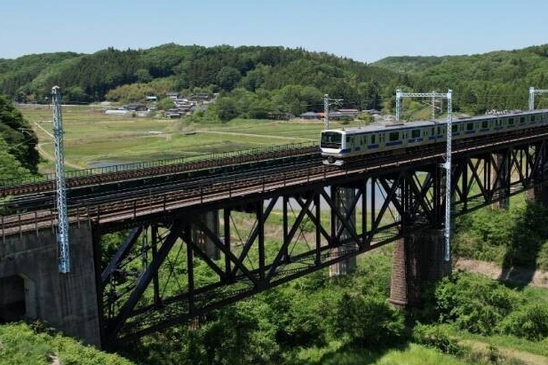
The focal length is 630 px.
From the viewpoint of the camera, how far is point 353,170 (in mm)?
33885

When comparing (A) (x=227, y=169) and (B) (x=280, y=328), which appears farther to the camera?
(A) (x=227, y=169)

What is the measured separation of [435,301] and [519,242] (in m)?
18.0

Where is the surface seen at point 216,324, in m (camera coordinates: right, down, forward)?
(-2.70, 6.96, 31.55)

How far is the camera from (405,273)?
132ft

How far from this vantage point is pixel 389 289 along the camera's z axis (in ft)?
143

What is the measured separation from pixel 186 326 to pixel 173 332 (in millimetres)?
777

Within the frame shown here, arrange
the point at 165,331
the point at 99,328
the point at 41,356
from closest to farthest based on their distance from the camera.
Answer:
the point at 41,356
the point at 99,328
the point at 165,331

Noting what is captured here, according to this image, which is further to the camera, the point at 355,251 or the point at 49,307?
the point at 355,251

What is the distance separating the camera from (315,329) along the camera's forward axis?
3573cm

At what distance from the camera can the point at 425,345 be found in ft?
115

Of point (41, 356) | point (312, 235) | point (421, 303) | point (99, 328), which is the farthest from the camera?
point (312, 235)

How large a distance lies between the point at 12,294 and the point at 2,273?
2.30 meters

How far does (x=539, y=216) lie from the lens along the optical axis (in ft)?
182

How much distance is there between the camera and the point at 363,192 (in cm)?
3251

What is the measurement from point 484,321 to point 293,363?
481 inches

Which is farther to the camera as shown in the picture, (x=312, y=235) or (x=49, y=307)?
(x=312, y=235)

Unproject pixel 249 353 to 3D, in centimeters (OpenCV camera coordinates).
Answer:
(-113, 855, 3188)

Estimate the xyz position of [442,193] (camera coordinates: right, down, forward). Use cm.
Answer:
(1124, 73, 4048)

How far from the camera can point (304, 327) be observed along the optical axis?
3542 centimetres

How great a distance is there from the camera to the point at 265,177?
30760mm

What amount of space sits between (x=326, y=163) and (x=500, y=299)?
14.1 metres

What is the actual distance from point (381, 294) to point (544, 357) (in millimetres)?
12663
